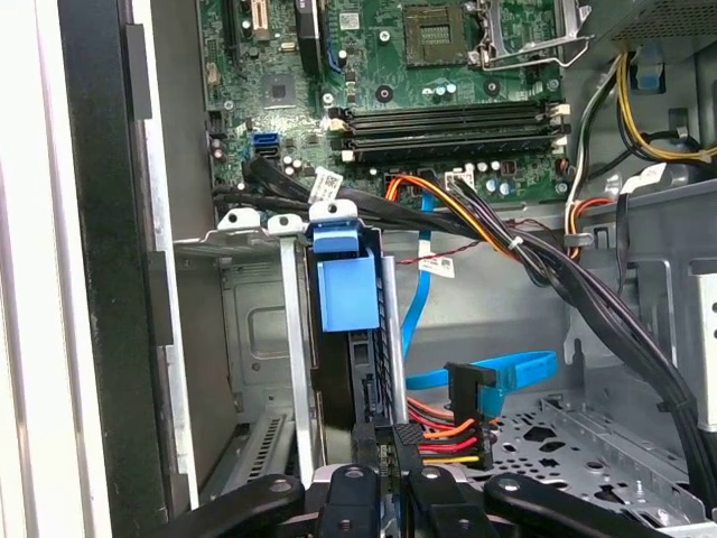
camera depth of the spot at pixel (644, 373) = 202 mm
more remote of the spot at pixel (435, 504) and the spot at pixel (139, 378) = the spot at pixel (139, 378)
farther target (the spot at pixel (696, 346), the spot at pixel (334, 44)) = the spot at pixel (334, 44)
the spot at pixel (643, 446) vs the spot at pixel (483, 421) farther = the spot at pixel (643, 446)
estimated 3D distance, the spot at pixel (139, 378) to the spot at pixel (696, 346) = 205 mm
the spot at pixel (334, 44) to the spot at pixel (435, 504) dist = 291 mm
